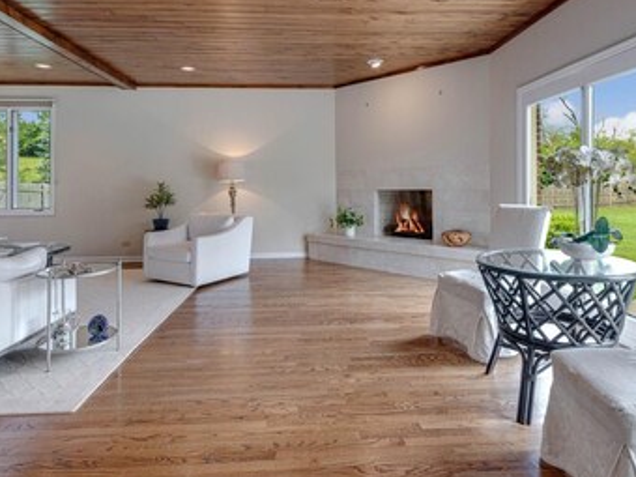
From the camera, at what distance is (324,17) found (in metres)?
3.93

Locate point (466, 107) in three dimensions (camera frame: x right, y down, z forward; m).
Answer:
(1.71, -1.52, 5.21)

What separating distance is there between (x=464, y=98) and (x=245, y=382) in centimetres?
404

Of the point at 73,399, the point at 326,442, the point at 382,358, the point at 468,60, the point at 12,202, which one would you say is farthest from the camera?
the point at 12,202

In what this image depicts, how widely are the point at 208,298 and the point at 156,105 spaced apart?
3397mm

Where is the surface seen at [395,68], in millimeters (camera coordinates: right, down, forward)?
(991, -2183, 5723)

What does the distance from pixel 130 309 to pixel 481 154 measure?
3.87 meters

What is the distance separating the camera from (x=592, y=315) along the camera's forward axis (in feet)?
7.19

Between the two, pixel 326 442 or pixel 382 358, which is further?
pixel 382 358

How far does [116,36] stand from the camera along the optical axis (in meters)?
4.40

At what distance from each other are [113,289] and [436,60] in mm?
4394

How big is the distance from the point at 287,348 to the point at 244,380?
21.0 inches

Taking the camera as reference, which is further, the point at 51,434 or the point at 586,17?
the point at 586,17

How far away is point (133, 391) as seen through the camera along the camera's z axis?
2635 millimetres

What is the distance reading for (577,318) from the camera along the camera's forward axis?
7.19 ft

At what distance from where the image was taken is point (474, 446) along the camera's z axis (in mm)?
2102

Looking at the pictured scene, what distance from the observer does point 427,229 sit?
6187mm

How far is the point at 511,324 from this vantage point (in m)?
2.44

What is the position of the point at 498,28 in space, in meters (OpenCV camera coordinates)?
(1.73, -2.02, 4.26)

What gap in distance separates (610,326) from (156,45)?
461 centimetres

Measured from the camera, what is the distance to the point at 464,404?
8.08ft

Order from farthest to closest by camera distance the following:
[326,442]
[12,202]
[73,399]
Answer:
1. [12,202]
2. [73,399]
3. [326,442]
